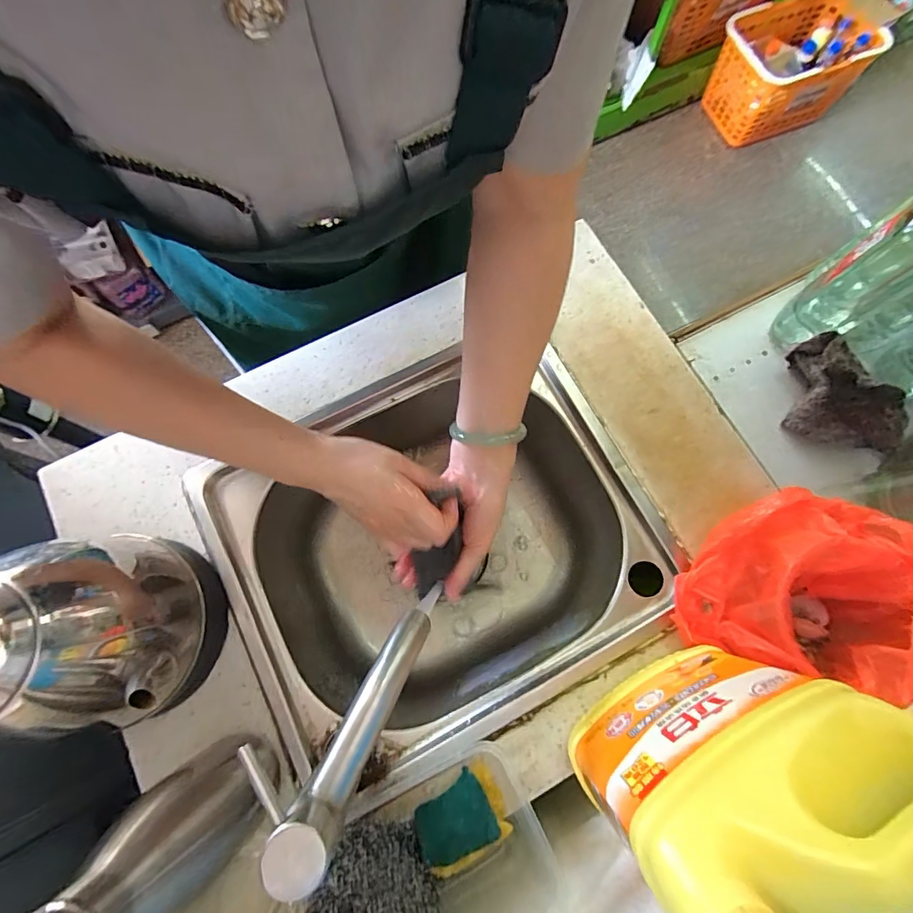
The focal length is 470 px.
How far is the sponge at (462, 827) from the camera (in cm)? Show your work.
Edges: (420, 853), (501, 790)
Real size ≈ 7.6 cm
Size in pixels = √((501 − 420)² + (853 − 790)²) = 103 px
Distance from the camera = focal length × real size / size in pixels = 470 × 7.6 / 103 = 34.7 cm
